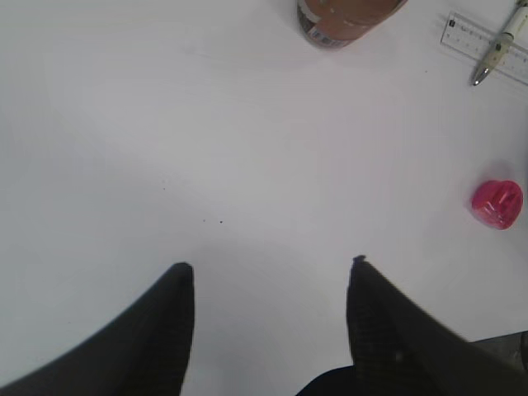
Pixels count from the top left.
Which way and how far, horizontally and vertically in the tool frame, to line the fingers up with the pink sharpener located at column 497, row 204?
right: 193mm, down: 67mm
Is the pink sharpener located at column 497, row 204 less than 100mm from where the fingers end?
no
